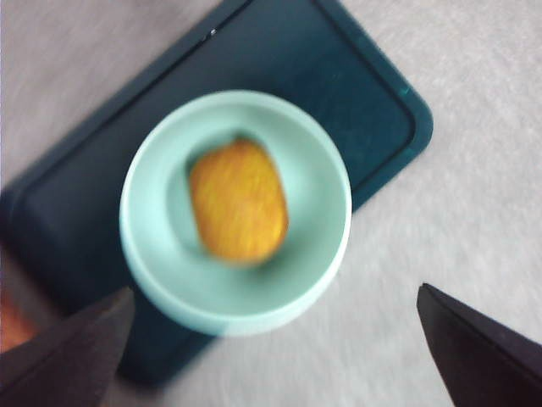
Aligning the TCP with the orange-brown fruit requires a shift to the left.
The lateral shift required before the jaws line up with the teal bowl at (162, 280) is 6 centimeters left.
Moving straight along its axis, the tool tip reaches the level of the teal bowl after 8 centimeters.
The approach depth from the fingertips to the orange-brown fruit is about 9 centimeters.
